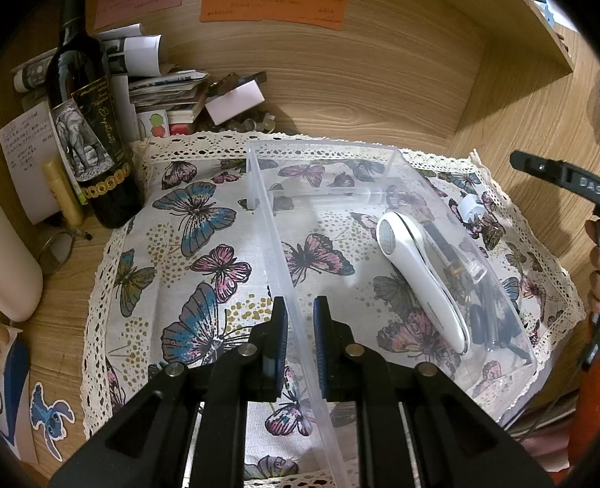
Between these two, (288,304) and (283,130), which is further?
(283,130)

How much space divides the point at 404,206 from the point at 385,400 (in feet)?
0.703

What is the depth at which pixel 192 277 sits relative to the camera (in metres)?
0.183

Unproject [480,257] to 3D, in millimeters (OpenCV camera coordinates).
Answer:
(145, 11, 151)

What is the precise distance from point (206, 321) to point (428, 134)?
0.522m

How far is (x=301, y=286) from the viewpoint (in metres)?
0.194

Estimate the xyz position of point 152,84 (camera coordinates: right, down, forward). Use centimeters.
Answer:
(-16.4, -17.7, 18.2)

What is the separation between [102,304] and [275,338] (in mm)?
176

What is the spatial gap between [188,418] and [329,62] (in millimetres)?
422

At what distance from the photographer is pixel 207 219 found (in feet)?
0.737

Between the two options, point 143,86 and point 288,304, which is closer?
point 288,304

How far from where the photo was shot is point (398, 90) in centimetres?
34.0

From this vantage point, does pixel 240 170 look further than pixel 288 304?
Yes

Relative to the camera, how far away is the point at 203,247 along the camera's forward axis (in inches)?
8.01

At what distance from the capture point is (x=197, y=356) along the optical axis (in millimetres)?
142

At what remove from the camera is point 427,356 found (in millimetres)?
163

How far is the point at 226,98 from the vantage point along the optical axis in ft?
0.814

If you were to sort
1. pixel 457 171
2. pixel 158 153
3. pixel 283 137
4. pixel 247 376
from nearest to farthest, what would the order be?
pixel 247 376 → pixel 158 153 → pixel 283 137 → pixel 457 171

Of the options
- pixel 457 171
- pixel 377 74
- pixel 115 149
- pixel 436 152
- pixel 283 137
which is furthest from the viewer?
pixel 436 152

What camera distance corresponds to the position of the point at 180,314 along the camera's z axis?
16.0 cm

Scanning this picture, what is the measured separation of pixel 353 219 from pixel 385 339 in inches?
5.26

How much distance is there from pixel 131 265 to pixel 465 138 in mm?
613

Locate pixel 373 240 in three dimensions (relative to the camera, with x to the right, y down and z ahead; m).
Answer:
(0.076, -0.004, 0.240)
